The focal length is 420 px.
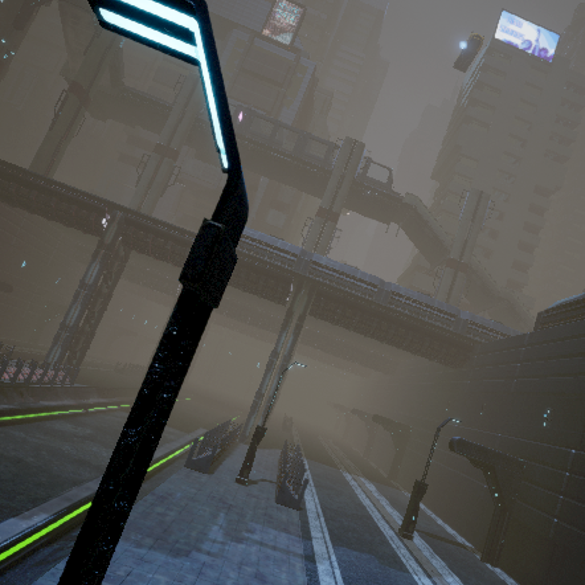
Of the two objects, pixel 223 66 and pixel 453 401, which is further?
pixel 223 66

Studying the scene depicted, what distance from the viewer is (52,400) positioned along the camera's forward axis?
84.2 feet

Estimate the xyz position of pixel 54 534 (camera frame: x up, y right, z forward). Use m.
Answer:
(-6.09, -5.87, 10.70)

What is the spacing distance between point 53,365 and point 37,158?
19.5m

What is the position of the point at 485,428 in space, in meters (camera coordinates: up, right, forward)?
(-8.12, 11.54, 23.38)

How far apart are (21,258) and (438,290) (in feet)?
132

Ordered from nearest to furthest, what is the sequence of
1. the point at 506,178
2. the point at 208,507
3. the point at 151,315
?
1. the point at 208,507
2. the point at 506,178
3. the point at 151,315

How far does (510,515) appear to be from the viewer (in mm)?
17340

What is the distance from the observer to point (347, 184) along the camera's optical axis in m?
43.3

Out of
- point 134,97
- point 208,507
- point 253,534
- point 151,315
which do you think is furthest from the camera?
point 151,315

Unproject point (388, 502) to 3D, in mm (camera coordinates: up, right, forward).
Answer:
(-12852, 5905, 24089)

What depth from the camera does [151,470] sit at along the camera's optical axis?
18618mm

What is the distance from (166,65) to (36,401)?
187 ft

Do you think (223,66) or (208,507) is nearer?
(208,507)

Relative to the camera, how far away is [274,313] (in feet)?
159

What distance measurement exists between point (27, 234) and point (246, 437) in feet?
99.1

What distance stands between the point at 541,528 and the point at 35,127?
8317cm

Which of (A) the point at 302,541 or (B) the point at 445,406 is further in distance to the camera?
(B) the point at 445,406

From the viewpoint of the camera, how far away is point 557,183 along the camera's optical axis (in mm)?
60209

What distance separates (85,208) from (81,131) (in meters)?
44.8

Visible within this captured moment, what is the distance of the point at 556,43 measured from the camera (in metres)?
65.2

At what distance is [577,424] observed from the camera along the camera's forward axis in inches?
629

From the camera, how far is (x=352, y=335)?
145 feet
